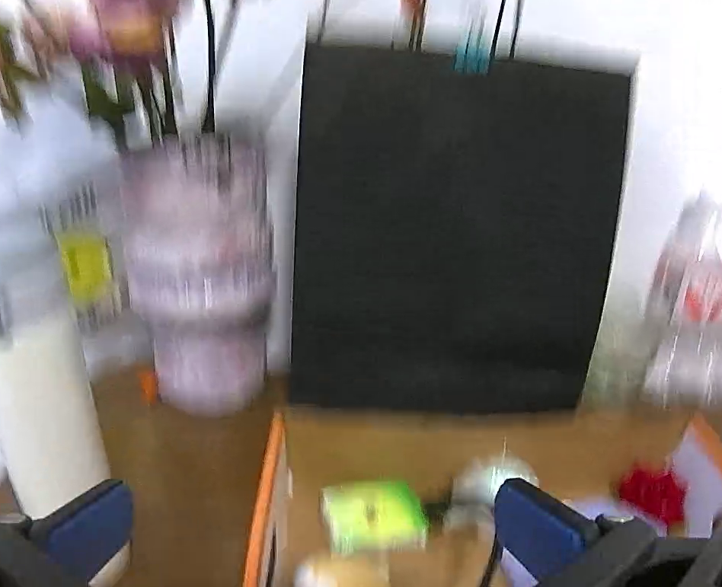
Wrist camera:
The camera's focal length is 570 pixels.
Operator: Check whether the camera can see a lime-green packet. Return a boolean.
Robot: True
